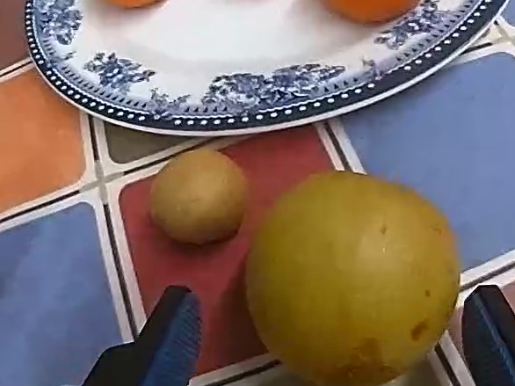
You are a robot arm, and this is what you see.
Operator: Hey, how wide's the small tan fruit located at (199, 193)?
Robot: 2.7 centimeters
Operator: Let me know the depth of the yellow round fruit located at (350, 265).
Robot: 10.2 centimeters
Operator: The yellow round fruit located at (350, 265): how wide?
Robot: 4.5 centimeters
Operator: How far away does the blue-and-white patterned plate located at (223, 54) sit from the point where this was shot?
Robot: 18.8 centimeters
Operator: Estimate the true distance between the small tan fruit located at (199, 193) and the yellow round fruit located at (350, 265).
Robot: 5.4 centimeters
